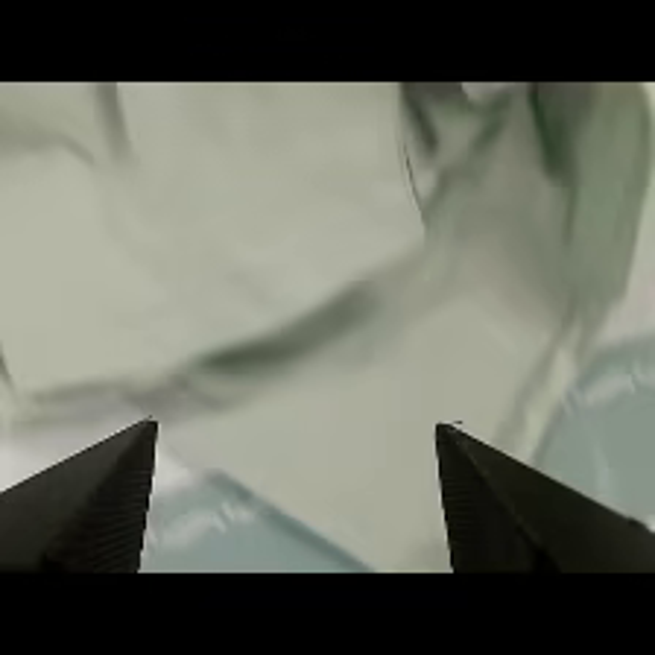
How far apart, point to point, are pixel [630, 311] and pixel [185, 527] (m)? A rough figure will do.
Estimated: 0.23 metres.
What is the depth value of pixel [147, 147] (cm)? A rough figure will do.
Estimated at 29 centimetres.
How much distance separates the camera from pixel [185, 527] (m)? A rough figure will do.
Roughly 0.31 metres.
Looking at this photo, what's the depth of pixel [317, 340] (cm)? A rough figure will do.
Roughly 31 centimetres.
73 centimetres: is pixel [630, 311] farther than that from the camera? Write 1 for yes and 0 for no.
0
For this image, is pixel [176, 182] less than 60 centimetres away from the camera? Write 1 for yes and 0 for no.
1
